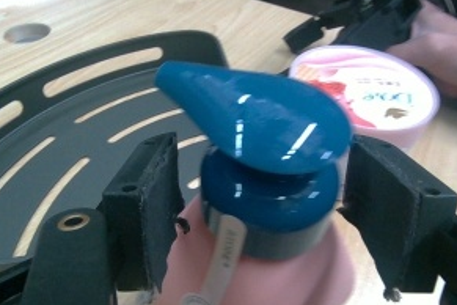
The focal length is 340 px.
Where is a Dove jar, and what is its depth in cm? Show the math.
Location: (385, 95)
Endpoints: (298, 56), (429, 122)
Span in pixels = √((429 − 298)² + (122 − 56)²) = 147 px
Real span ≈ 9.6 cm
Depth = focal length × real span ÷ span in pixels = 340 × 9.6 ÷ 147 = 22.2 cm
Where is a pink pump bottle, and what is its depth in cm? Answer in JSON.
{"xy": [272, 233], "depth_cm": 8.3}
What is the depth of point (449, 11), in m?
0.297
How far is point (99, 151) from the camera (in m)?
0.265
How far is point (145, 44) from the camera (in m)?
0.323
